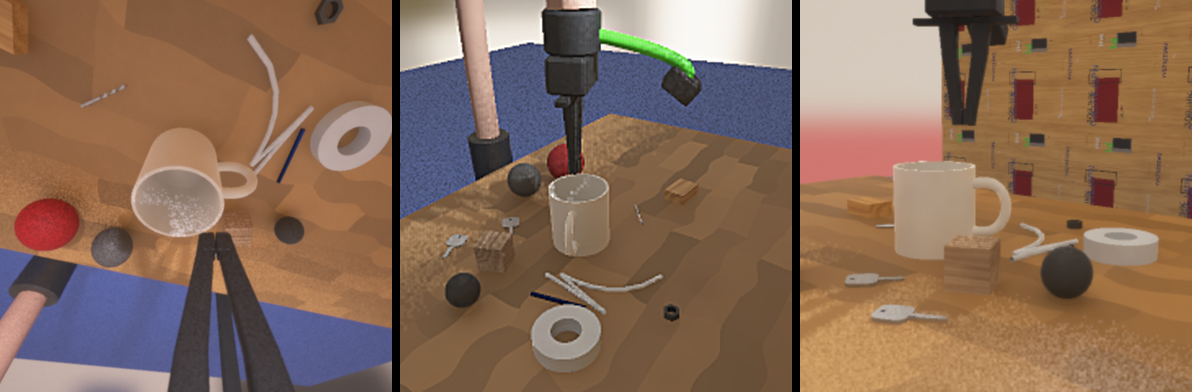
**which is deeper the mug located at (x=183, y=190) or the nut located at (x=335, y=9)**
The mug.

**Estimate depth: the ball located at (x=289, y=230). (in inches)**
10.6 in.

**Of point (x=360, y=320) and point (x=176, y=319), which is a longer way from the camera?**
Point (x=176, y=319).

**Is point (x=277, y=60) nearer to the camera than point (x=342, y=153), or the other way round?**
Point (x=277, y=60).

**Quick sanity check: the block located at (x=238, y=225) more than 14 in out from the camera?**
No.

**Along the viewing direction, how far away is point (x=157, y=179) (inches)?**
9.7 in.

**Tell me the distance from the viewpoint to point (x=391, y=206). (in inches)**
11.3 in.

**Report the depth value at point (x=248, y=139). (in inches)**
8.9 in.

